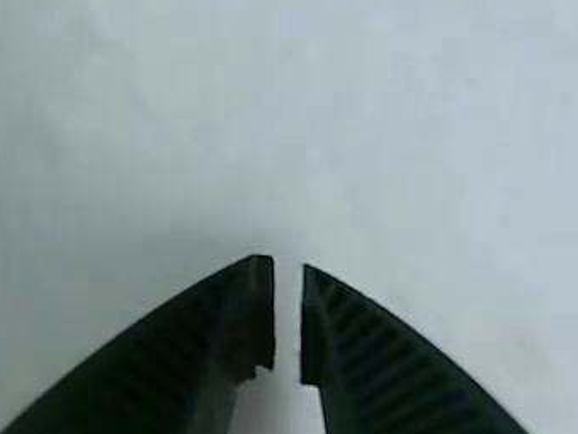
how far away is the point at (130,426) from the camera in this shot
92 millimeters
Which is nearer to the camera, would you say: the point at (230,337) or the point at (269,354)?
The point at (230,337)
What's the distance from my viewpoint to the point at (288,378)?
140 millimeters
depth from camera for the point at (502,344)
138 millimeters
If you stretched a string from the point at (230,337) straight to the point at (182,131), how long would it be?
47 millimeters
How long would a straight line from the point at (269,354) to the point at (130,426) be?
44 millimeters
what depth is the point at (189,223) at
142 millimeters
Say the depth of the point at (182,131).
143 millimeters
